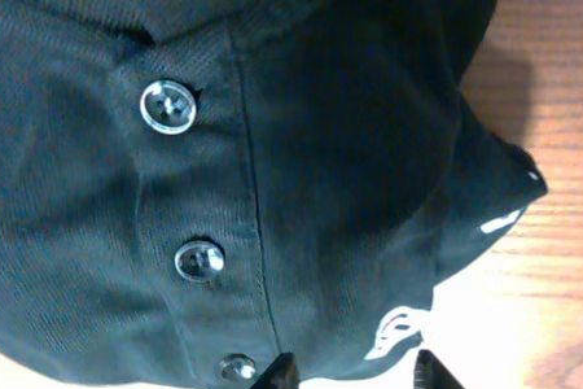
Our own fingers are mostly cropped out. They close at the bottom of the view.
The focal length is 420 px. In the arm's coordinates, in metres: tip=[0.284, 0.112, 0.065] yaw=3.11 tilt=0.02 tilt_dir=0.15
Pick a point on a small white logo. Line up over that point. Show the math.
Small white logo: pixel (402, 323)
Where the gripper would land: (355, 325)
Offset right in the picture ~ 0.014 m
Offset up in the picture ~ -0.009 m
Picture right, in the arm's axes = (cos(yaw), sin(yaw)) = (cos(3.11), sin(3.11)) = (-1.000, 0.032)
Picture up, in the arm's axes = (-sin(yaw), cos(yaw)) = (-0.032, -1.000)
Move = offset right * picture right + offset up * picture up = 0.014 * (-1.000, 0.032) + (-0.009) * (-0.032, -1.000) = (-0.014, 0.009) m
New position = tip + move = (0.284, 0.112) + (-0.014, 0.009) = (0.270, 0.121) m
Length of the move = sqrt((-0.014)**2 + 0.009**2) = 0.017 m
Lined up to begin with (within 0.02 m)? 0.017 < 0.02, so yes
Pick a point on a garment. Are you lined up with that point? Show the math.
Garment: pixel (163, 257)
Where the gripper would land: (355, 325)
Offset right in the picture ~ -0.046 m
Offset up in the picture ~ 0.024 m
Picture right, in the arm's axes = (cos(yaw), sin(yaw)) = (cos(3.11), sin(3.11)) = (-1.000, 0.032)
Picture up, in the arm's axes = (-sin(yaw), cos(yaw)) = (-0.032, -1.000)
Move = offset right * picture right + offset up * picture up = -0.046 * (-1.000, 0.032) + 0.024 * (-0.032, -1.000) = (0.045, -0.025) m
New position = tip + move = (0.284, 0.112) + (0.045, -0.025) = (0.329, 0.087) m
Length of the move = sqrt(0.045**2 + (-0.025)**2) = 0.051 m
Lined up (within 0.02 m)? 0.051 >= 0.02, so no
